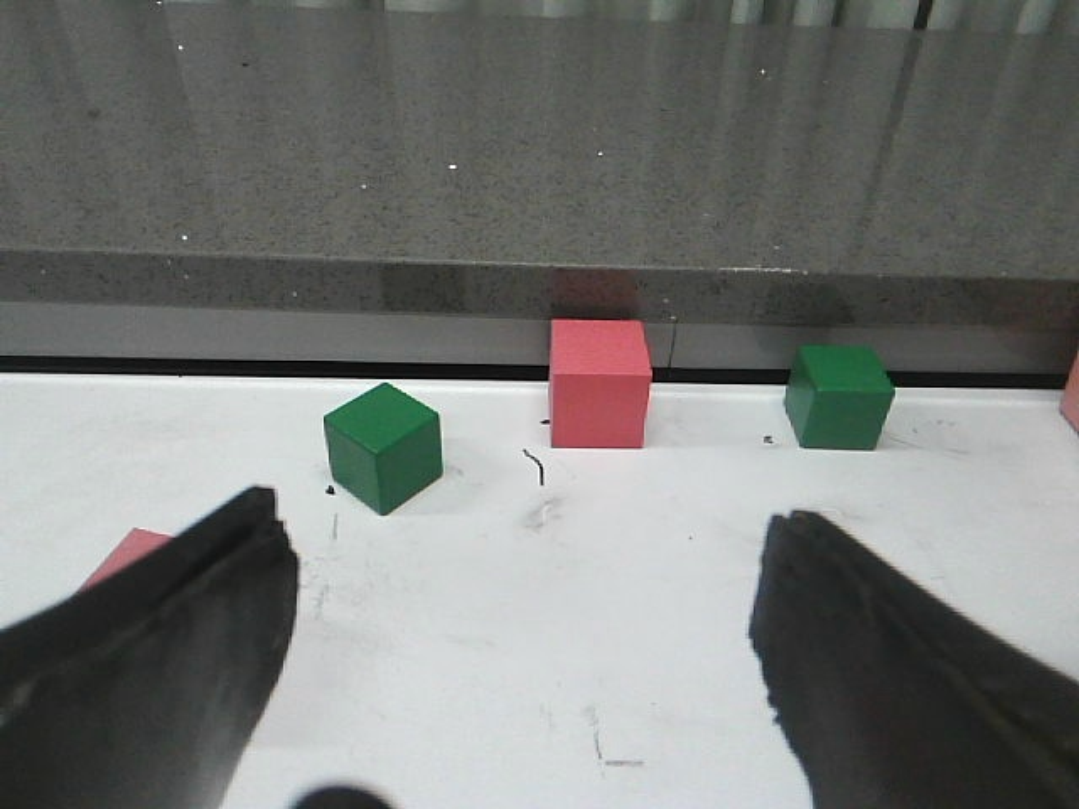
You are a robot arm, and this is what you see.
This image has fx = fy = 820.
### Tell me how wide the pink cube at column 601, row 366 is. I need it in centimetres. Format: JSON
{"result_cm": 6.0}

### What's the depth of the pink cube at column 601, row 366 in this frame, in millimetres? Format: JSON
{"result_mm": 500}

